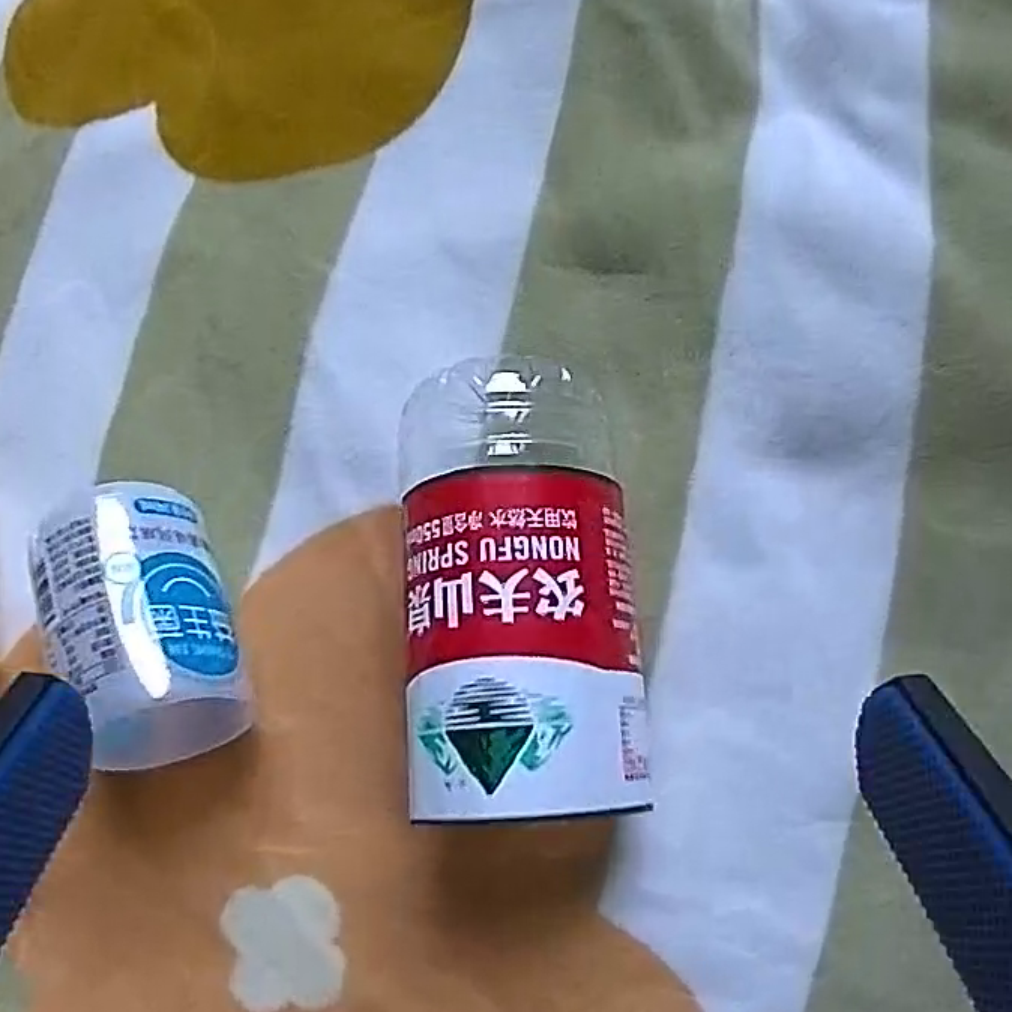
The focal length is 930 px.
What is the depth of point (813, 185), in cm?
27.7
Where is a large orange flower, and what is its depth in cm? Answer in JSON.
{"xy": [295, 1002], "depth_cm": 23.6}
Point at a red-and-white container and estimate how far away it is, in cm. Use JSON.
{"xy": [527, 703], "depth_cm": 20.0}
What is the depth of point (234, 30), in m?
0.351
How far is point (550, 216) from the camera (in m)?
0.300
